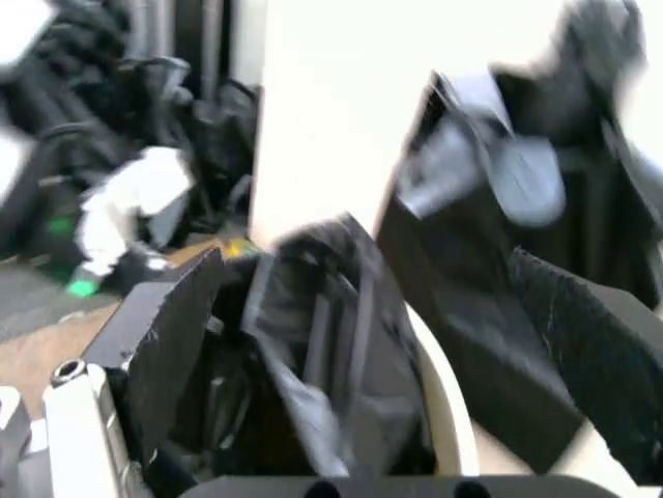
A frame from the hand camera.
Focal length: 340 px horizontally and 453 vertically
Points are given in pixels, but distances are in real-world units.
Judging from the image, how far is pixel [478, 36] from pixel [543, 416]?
38 cm
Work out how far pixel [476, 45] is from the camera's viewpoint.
45 cm
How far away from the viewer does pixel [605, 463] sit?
41 cm
